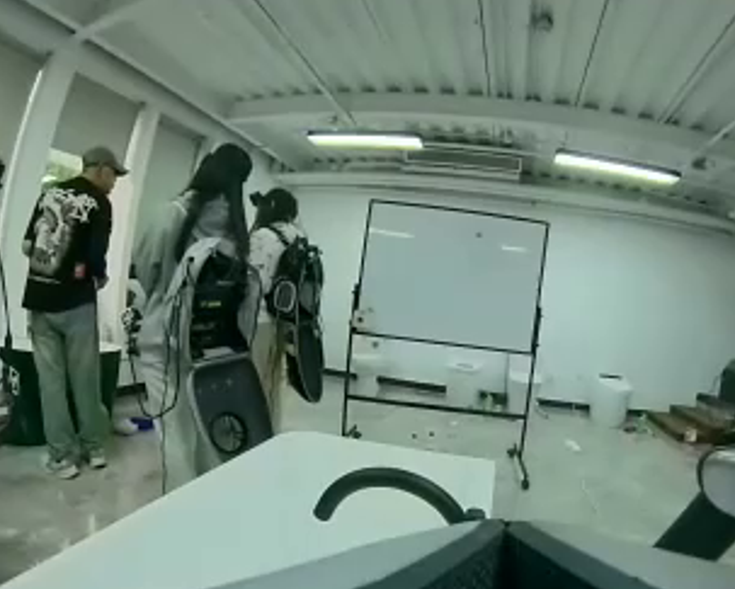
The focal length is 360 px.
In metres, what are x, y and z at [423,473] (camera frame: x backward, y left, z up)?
(-0.986, -0.139, -0.519)

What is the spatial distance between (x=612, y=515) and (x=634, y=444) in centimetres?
144.6

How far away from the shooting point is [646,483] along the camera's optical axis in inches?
69.01

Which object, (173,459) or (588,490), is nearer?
(173,459)

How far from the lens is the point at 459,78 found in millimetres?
2672

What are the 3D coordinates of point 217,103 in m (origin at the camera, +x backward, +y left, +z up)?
(-3.550, 1.518, 1.827)

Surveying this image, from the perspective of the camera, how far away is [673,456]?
213.7 centimetres

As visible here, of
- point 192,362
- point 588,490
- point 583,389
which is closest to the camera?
point 192,362

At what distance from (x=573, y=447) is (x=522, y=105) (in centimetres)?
286.9

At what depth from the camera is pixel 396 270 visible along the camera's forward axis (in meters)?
2.37

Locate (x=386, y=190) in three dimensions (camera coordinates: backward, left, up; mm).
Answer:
(-4468, -199, 1247)

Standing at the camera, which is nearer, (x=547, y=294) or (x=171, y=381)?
(x=171, y=381)

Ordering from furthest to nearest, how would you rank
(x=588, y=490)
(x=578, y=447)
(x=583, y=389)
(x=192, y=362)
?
(x=583, y=389) → (x=578, y=447) → (x=588, y=490) → (x=192, y=362)

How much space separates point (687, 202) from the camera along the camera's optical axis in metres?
3.15

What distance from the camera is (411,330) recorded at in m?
2.33

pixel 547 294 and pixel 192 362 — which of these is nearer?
pixel 192 362

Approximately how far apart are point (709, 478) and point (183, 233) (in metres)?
1.56

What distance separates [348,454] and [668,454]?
289.0cm

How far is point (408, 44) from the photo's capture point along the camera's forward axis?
7.939 feet

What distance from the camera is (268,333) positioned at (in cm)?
182.1

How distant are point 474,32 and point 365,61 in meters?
0.93

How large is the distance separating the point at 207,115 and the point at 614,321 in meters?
4.86

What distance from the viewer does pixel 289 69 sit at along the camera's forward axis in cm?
302.1
